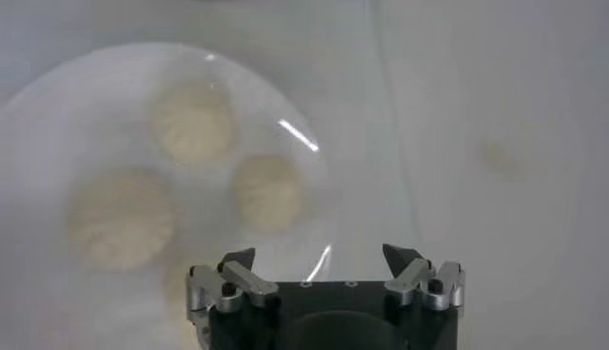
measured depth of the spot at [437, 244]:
0.48 m
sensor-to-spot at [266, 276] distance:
0.33 m
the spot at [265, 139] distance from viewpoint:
0.36 m
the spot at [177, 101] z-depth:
0.31 m
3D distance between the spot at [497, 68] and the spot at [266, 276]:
0.39 m
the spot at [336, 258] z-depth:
0.39 m
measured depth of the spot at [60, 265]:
0.24 m
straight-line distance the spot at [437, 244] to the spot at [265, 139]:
0.31 m
